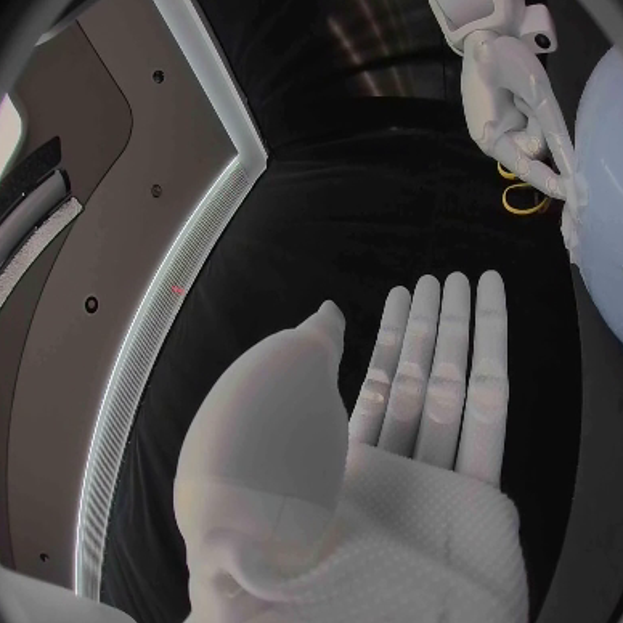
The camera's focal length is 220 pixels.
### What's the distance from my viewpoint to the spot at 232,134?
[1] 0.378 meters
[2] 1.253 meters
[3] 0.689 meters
[2]

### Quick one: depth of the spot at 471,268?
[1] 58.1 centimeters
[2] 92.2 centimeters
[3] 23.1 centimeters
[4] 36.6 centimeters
[1]

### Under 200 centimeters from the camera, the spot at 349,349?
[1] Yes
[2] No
[1]

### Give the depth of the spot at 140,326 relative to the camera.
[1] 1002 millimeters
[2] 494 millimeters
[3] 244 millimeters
[1]

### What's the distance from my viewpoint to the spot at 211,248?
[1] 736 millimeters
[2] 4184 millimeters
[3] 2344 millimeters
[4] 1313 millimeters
[4]

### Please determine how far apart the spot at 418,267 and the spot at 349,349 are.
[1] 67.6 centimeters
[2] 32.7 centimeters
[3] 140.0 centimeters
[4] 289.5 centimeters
[2]

